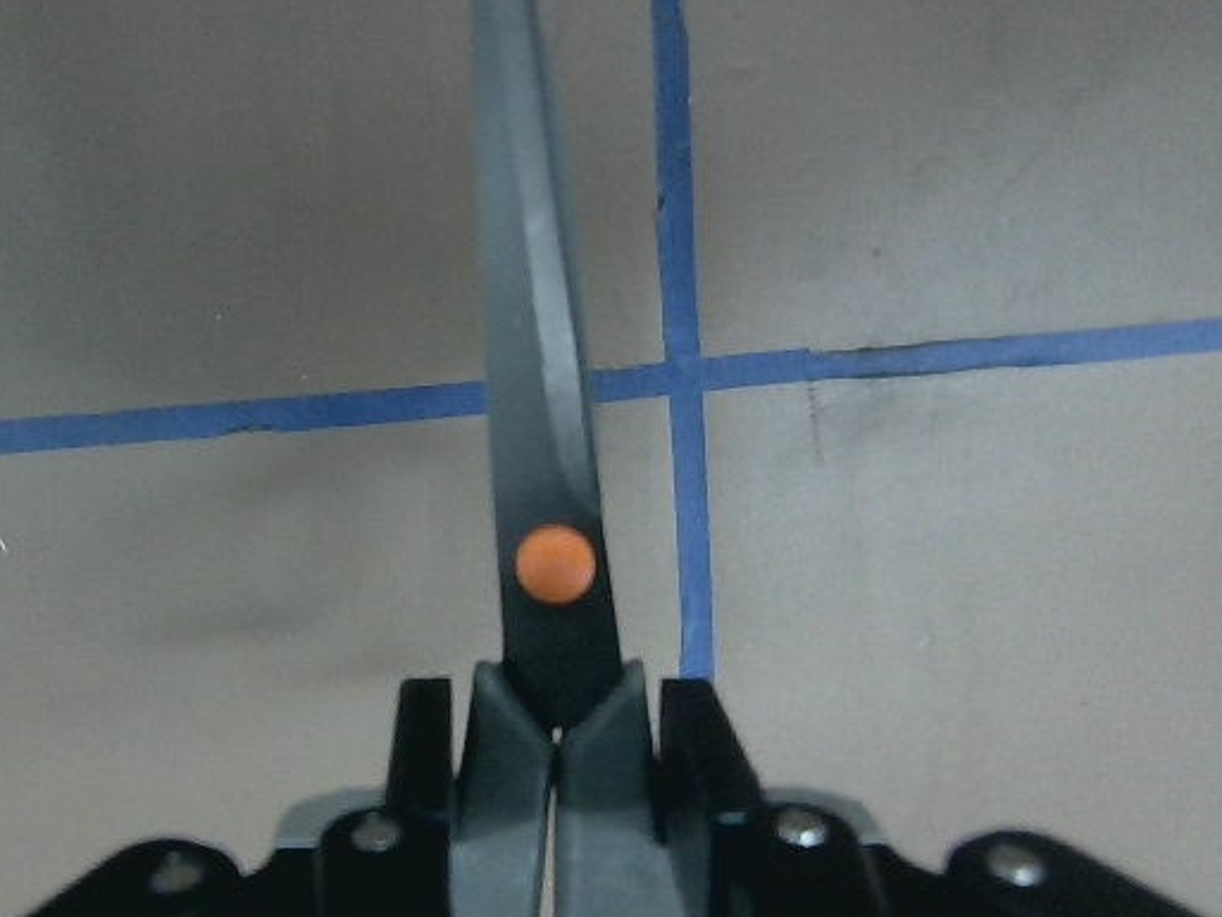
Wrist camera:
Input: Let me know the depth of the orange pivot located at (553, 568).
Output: ~5.6 in
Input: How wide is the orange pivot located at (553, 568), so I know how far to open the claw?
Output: ~0.4 in
